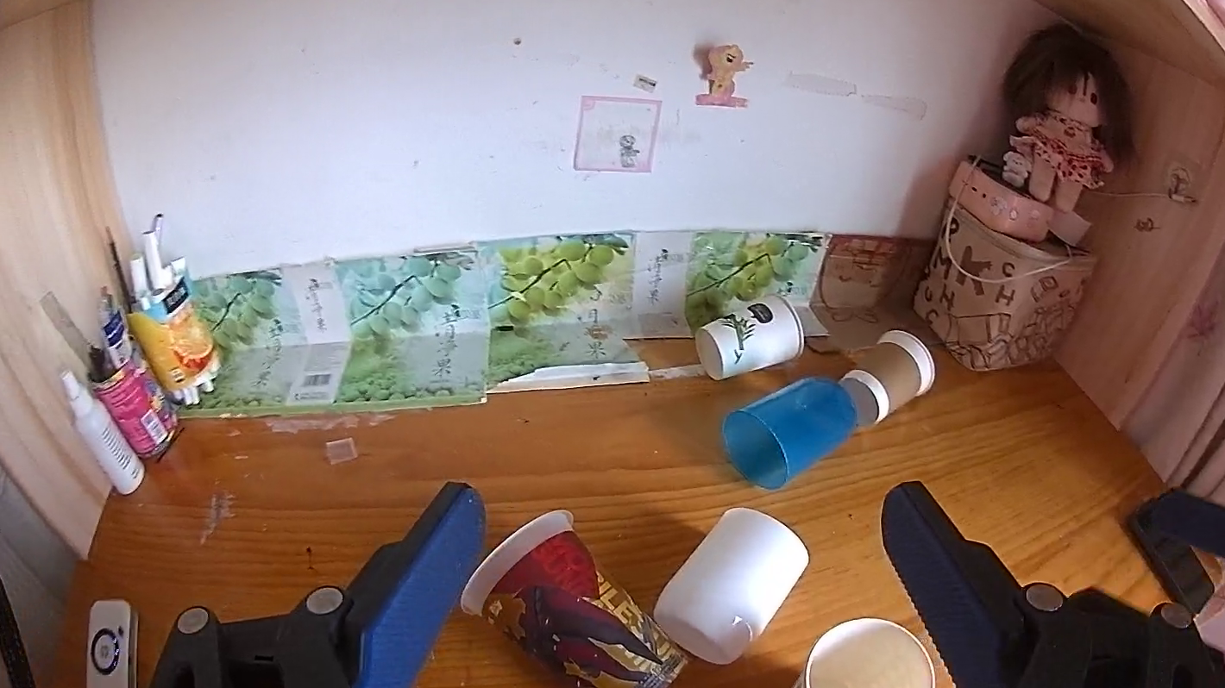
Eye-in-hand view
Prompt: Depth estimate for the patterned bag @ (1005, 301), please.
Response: 503mm, roughly.

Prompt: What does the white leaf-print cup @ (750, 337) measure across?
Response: roughly 59mm

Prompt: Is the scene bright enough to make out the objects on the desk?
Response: Yes, the scene is well lit and the objects on the desk are easy to make out.

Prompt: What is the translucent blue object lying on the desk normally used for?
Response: Holding drinks

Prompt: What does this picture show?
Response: A wooden desk with several cups scattered on it, art supplies on the left, a doll on a box on the right, and dark gripper jaws in the foreground.

